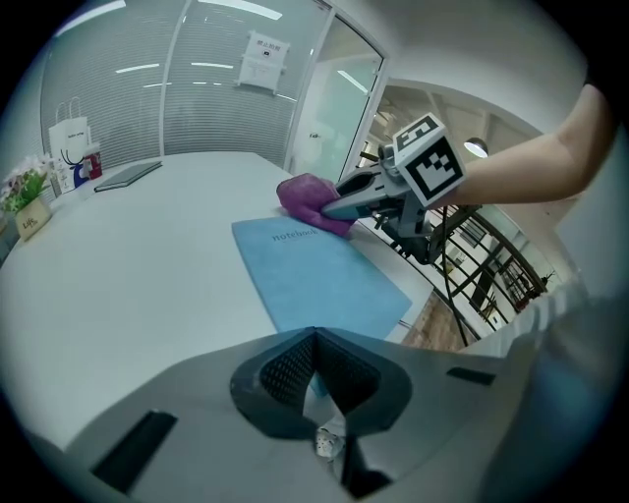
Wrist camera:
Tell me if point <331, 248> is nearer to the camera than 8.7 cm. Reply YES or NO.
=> NO
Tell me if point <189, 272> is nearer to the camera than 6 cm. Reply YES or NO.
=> NO
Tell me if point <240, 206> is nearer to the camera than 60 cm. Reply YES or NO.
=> YES
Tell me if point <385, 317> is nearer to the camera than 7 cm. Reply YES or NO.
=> NO
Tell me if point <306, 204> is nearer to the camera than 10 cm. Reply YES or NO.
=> NO
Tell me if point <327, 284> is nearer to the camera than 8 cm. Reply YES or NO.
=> NO
